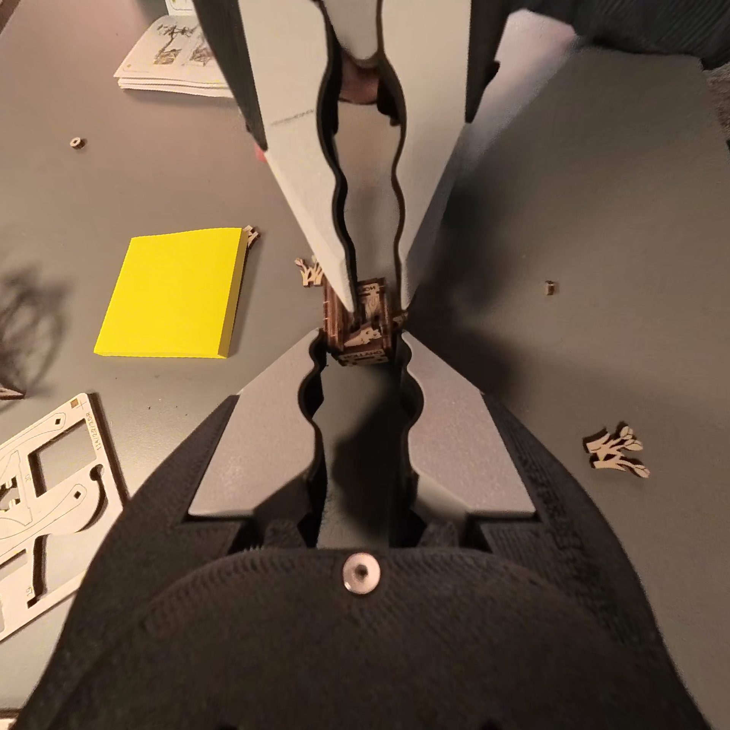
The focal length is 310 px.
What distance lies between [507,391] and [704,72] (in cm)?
23.3

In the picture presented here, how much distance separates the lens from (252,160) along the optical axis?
20.7 centimetres

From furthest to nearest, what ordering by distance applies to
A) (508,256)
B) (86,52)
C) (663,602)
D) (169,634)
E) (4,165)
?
1. (86,52)
2. (4,165)
3. (508,256)
4. (663,602)
5. (169,634)

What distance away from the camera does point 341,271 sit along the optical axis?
12.0 centimetres

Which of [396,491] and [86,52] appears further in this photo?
[86,52]

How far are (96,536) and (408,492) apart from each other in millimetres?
166

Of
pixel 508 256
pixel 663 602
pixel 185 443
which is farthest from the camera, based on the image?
pixel 508 256

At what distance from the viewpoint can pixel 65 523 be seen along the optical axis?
149 mm

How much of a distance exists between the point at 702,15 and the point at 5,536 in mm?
448

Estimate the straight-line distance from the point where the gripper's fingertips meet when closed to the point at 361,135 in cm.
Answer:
14.2

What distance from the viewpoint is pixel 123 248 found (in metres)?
0.201

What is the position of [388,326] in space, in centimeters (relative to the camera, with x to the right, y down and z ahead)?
(1.0, -1.6, 13.1)

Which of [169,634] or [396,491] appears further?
[396,491]

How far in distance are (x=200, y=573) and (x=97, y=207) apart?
273 millimetres

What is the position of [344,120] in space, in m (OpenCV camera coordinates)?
(-0.014, -0.164, 0.206)

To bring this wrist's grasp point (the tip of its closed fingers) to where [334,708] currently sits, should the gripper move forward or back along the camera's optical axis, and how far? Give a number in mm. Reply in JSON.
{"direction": "back", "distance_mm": 114}

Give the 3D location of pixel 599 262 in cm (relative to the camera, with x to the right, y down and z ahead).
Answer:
(11.5, -5.0, 15.1)

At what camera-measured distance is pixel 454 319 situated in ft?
0.504

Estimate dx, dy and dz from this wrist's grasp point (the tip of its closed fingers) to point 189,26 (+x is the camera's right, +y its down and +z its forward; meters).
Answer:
(-0.143, -0.262, 0.098)

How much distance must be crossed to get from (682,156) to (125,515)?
275 millimetres

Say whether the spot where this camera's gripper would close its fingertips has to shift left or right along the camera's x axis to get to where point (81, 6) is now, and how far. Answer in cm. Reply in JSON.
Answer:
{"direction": "left", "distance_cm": 28.1}

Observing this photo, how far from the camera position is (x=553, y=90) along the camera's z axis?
0.611ft

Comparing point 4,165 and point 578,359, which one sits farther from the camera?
point 4,165

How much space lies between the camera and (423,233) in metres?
0.112

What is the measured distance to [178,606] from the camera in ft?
0.152

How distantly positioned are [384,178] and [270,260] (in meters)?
0.086

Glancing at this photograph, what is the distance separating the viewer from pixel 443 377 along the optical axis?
103 mm
